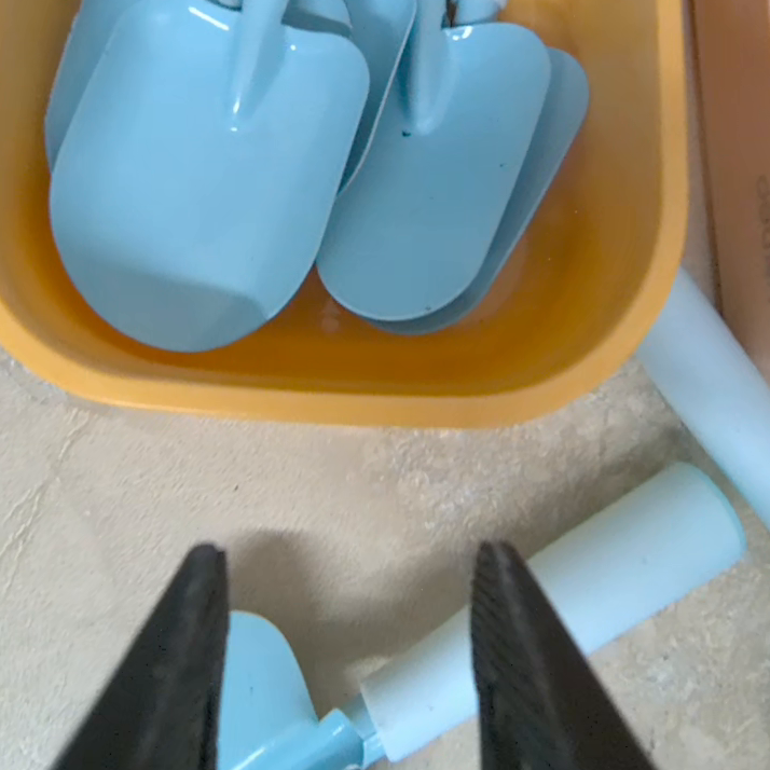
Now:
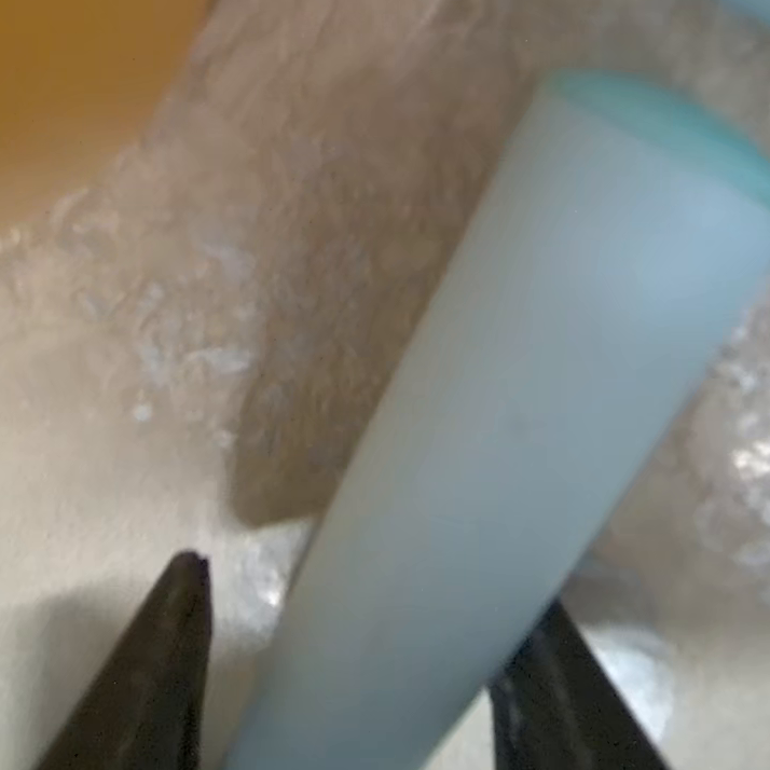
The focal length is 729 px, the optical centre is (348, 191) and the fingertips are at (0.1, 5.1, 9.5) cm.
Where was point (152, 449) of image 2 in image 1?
[375, 508]
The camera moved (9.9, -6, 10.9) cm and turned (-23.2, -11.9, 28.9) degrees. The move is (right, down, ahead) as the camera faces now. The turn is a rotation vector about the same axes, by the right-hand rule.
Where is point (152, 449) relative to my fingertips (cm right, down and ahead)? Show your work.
Match in image 1: (375, 508)
Lens distortion: small
With the camera's turn undone = (375, 508) rotated by (23.2, 11.9, -28.9) degrees = (593, 125)
Disparity in x = 593 − 152 = 441 px
Pixels from centre = 593 − 348 = 245 px
Depth = (focal length × move right − pixels from centre × move ahead) / disparity = (729 × 9.9 − 245 × 10.9) / 441 = (7217.1 − 2670.5) / 441 = 4546.6 / 441 = 10.3 cm
Right of the camera ≈ -2.8 cm
Down from the camera ≈ 3.4 cm
Offset = (right, down, depth) − fingertips = (-2.8, 3.4, 10.3) − (0.1, 5.1, 9.5) = (-2.9, -1.7, 0.8) cm
Between the fingers? maybe
